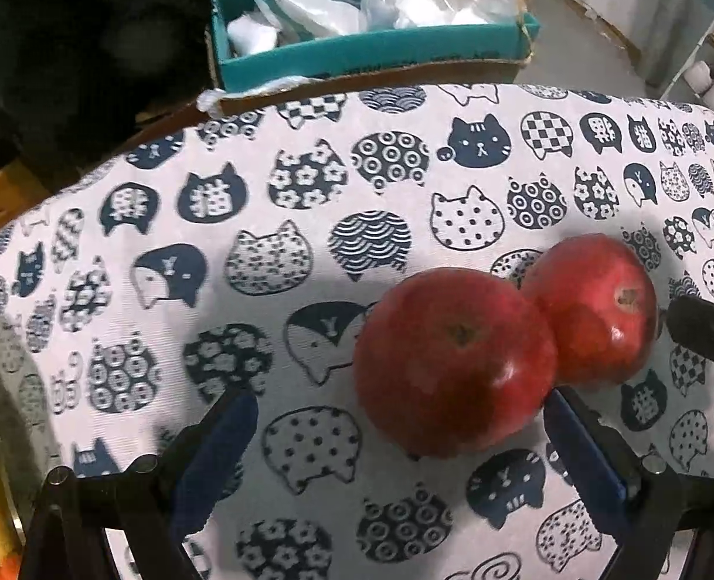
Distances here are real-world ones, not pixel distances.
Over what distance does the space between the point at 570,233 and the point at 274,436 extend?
0.190 m

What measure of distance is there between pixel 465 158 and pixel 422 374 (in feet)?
0.453

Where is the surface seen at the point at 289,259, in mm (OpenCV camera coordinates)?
(-32, -14, 169)

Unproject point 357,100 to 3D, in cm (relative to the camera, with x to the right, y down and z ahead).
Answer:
(-0.2, -10.7, 18.5)

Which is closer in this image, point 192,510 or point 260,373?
point 192,510

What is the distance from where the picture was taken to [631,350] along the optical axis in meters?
0.111

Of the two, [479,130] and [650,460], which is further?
[479,130]

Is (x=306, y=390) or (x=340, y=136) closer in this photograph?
(x=306, y=390)

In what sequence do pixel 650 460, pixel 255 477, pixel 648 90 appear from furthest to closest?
pixel 648 90
pixel 255 477
pixel 650 460

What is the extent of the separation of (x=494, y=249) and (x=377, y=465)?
0.122 meters

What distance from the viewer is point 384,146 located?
182 millimetres

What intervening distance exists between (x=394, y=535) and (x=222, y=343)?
11.2 centimetres

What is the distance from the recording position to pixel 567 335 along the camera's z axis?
11.9cm

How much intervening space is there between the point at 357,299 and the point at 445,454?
0.265 feet

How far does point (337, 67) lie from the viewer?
0.949 feet

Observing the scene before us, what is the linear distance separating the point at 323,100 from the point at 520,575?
0.272 metres

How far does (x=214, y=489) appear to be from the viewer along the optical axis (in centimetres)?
8.1

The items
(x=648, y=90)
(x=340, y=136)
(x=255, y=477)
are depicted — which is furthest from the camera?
(x=648, y=90)

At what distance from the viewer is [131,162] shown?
0.170m

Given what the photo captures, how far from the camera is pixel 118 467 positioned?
11.8 cm

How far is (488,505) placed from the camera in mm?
135

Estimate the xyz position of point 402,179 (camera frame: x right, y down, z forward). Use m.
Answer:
(0.023, -0.058, 0.182)

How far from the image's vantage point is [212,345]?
0.150 meters
